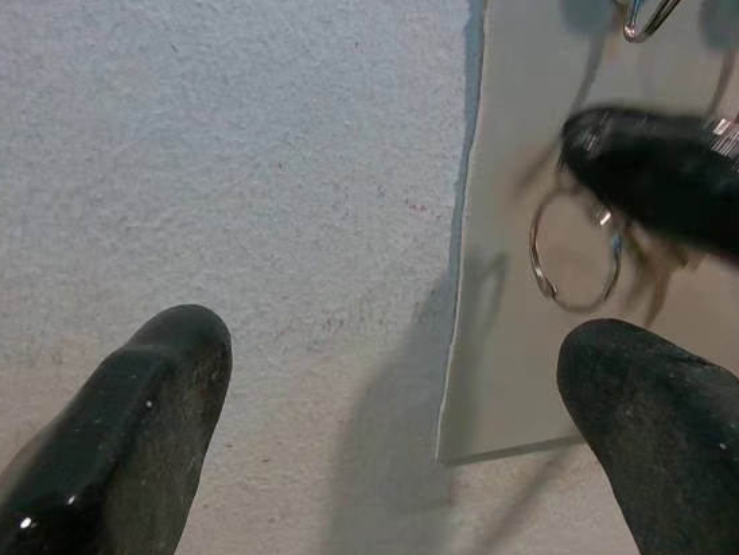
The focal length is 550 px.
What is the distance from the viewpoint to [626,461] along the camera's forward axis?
0.269 feet

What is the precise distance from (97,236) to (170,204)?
0.075 ft

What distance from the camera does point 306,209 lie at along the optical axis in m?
0.18

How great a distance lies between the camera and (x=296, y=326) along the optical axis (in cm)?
19.0

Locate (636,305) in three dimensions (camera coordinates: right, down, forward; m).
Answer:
(0.114, 0.012, 0.235)

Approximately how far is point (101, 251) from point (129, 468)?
0.383ft

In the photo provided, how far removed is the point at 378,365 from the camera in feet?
0.68

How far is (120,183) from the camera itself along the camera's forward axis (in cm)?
15.6

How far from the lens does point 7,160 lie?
5.70 inches

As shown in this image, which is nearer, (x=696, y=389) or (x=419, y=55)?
(x=696, y=389)

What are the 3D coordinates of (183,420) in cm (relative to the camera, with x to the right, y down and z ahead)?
(-2.6, 2.0, 7.6)

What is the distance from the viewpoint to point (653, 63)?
7.73 inches

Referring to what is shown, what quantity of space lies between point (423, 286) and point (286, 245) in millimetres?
54

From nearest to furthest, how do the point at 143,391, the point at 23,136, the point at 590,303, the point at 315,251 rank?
the point at 143,391 < the point at 23,136 < the point at 315,251 < the point at 590,303

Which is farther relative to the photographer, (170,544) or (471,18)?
(471,18)

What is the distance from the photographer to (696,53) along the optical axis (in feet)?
0.66

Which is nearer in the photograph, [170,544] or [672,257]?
[170,544]

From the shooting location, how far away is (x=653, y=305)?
0.784 ft

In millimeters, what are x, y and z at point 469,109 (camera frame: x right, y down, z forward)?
(33, -55, 183)

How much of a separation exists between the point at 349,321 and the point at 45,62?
0.12m

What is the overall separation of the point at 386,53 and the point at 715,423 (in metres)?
0.14

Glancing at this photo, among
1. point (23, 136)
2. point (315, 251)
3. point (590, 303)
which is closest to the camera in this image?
point (23, 136)

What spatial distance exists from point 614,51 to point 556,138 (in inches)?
1.33
